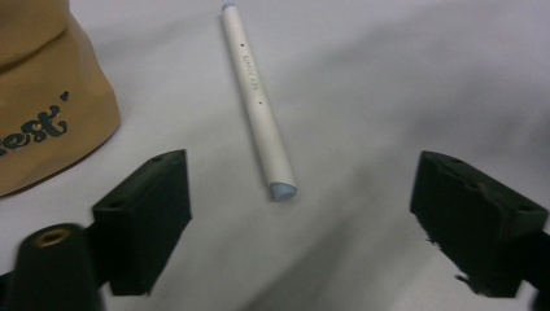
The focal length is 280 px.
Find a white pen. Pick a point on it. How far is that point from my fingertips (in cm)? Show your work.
Where the fingertips would meet: at (298, 174), depth ≈ 11.4 cm
White pen: at (279, 176), depth ≈ 12.9 cm
Forward = object depth − fingertip depth = 12.9 − 11.4 = 1.5 cm
Right of the fingertips ≈ -0.7 cm
Down from the fingertips ≈ 0.2 cm
Total distance = √(forward² + right² + down²) = √(1.5² + (-0.7)² + 0.2²) = 1.7 cm
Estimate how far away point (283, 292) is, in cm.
11.5
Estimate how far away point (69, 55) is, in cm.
10.0
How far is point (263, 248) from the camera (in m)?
0.12
